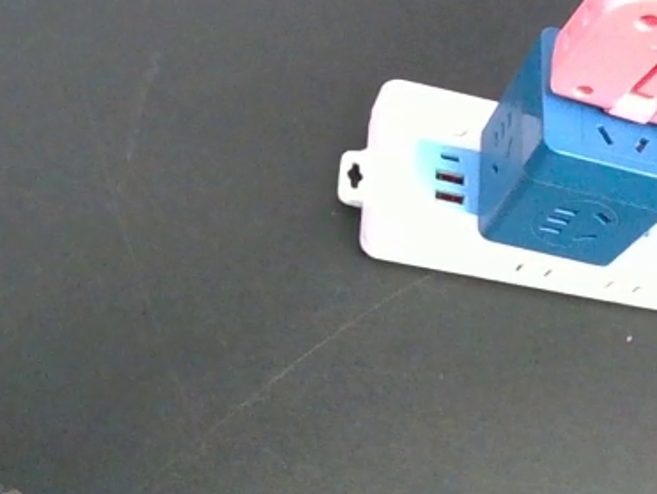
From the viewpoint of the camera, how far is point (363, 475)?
9.84 inches

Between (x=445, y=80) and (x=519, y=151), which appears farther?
(x=445, y=80)

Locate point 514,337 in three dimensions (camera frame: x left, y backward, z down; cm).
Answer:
(-7.9, -29.2, 3.8)

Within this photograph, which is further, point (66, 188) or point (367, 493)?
point (66, 188)

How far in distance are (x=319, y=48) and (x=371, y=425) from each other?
0.193 m

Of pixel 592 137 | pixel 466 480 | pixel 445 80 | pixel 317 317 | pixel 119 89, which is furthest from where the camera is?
pixel 445 80

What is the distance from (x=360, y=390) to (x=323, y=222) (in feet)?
0.252

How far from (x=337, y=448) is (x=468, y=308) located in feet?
0.280

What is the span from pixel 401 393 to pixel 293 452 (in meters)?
0.049

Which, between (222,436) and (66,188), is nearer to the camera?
(222,436)

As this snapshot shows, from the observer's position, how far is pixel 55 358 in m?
0.251

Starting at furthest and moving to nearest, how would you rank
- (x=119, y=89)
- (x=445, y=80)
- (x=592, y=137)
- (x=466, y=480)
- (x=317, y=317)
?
(x=445, y=80) → (x=119, y=89) → (x=317, y=317) → (x=466, y=480) → (x=592, y=137)

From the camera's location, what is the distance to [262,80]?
338mm

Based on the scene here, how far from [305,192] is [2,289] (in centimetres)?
12.8

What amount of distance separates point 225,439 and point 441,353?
9.4cm

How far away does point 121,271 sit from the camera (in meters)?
0.274

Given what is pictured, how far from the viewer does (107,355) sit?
0.256m

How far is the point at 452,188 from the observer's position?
0.289 m

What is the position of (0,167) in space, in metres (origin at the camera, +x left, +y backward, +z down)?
(0.132, -0.288, -0.032)

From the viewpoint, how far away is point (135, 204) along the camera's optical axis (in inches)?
11.43

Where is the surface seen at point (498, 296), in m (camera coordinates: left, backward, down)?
(-0.074, -0.301, 0.022)

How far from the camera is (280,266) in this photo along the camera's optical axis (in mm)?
288

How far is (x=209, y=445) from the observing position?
24.5cm
